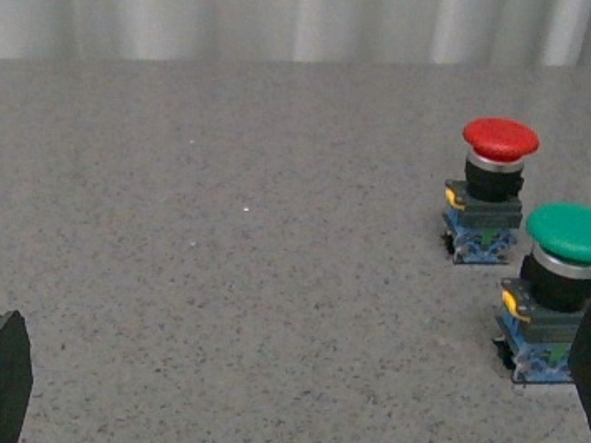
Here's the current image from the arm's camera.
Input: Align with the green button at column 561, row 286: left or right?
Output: Right
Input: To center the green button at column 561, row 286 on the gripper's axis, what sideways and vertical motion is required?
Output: Right by 128 mm, down by 102 mm
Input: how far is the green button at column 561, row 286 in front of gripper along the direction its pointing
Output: 138 mm
